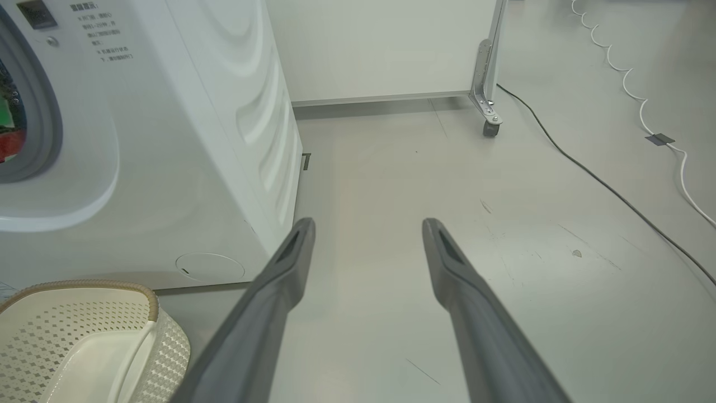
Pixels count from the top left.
Query: Estimate depth: the machine @ (196,140). In inches, please. A rough figure will do.
Result: Depth: 12 inches.
Query: Is pixel (400,289) further away from the camera than the caster @ (491,129)?
Result: no
Query: Distance of pixel (258,149) from the lens in inches? A rough figure will do.
Result: Its depth is about 18 inches.
Query: I'd like the distance from the camera to pixel (535,104). In inches, please. A rough figure will do.
Result: 38 inches or so.
Query: Quick one: depth of pixel (433,314) in inches? A rough figure will do.
Result: Approximately 20 inches.
Query: Guess how far pixel (575,337) is from the lens. In inches, please. A rough figure will do.
Result: Looks like 18 inches.
